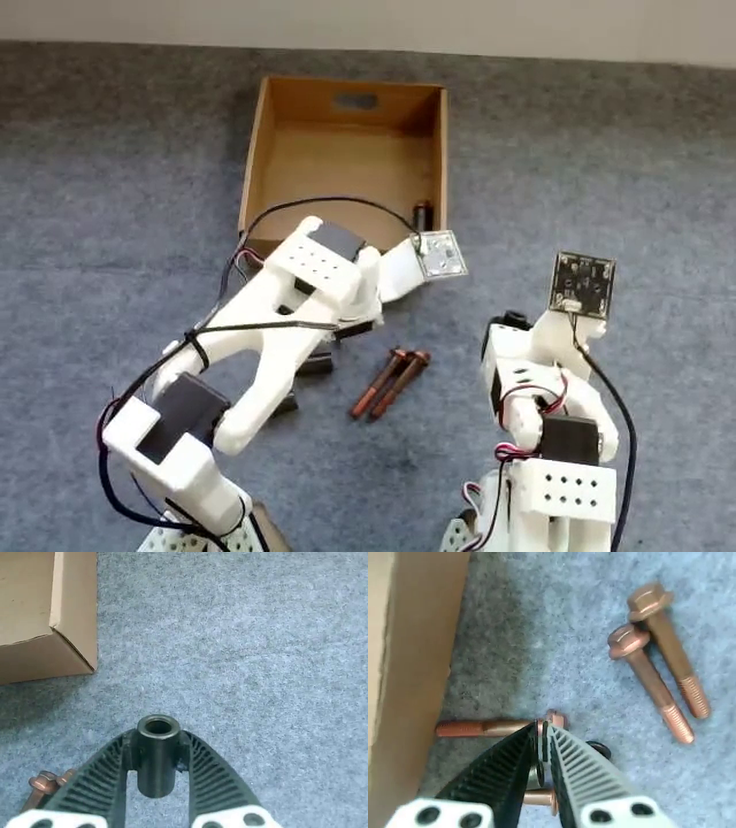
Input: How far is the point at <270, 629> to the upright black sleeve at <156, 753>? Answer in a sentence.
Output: A straight line from the point at <270, 629> to the upright black sleeve at <156, 753> would be 0.156 m long.
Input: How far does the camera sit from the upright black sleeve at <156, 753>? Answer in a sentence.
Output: The upright black sleeve at <156, 753> is at a depth of 0.109 m.
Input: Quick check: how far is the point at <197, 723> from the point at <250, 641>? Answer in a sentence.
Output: The vector from the point at <197, 723> to the point at <250, 641> has a length of 0.081 m.
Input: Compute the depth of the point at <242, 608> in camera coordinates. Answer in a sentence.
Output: The camera sees the point at <242, 608> at a depth of 0.225 m.
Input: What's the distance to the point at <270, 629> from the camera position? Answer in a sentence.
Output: The range from the camera to the point at <270, 629> is 0.217 m.
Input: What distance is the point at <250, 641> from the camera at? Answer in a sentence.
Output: The point at <250, 641> sits 0.214 m from the camera.
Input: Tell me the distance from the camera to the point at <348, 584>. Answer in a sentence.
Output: The z-distance from the camera to the point at <348, 584> is 0.227 m.
